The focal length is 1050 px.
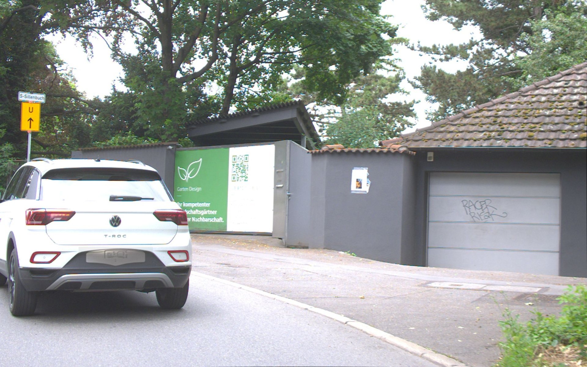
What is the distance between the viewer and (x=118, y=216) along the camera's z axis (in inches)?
376

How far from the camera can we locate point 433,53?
3252 cm

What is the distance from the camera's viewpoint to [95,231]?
9480 millimetres

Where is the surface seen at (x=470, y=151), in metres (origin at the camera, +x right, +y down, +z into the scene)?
(3.31, -0.52, 19.37)

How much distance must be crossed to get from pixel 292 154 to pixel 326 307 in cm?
1063

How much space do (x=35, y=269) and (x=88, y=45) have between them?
36.2 meters

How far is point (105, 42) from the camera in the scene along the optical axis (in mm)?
42754

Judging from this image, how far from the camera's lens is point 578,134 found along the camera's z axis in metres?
19.3

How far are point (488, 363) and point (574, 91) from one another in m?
14.0

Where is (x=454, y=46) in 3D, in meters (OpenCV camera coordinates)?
(5.04, -4.10, 32.47)

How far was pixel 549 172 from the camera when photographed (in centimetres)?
1929

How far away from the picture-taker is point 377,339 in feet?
29.9

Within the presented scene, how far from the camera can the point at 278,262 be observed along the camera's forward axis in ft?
55.4

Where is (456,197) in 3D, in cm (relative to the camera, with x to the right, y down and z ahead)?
(318, 34, 2023)

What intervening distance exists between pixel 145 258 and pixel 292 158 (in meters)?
12.3

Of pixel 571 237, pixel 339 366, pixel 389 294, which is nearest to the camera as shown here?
pixel 339 366

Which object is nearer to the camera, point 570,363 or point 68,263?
point 570,363

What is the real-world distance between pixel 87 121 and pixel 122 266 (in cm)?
2220

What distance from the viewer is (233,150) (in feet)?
76.9

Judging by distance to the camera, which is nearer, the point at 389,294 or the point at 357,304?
the point at 357,304

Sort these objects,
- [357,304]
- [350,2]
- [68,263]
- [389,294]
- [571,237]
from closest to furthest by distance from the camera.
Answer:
[68,263] → [357,304] → [389,294] → [571,237] → [350,2]

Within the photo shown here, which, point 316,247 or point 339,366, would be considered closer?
point 339,366

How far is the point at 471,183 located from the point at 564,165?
1.85 metres
